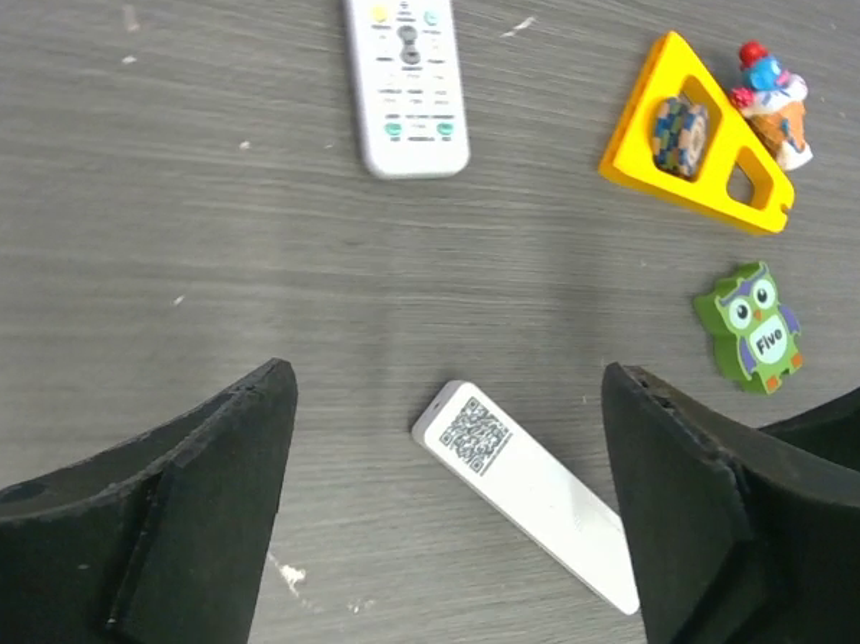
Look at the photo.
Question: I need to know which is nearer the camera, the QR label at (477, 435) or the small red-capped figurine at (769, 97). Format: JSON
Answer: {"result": "QR label"}

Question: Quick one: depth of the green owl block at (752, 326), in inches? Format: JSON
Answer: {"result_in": 14.2}

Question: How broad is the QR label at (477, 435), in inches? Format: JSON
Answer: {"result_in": 1.1}

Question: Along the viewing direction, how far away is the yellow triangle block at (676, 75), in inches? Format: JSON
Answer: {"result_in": 13.9}

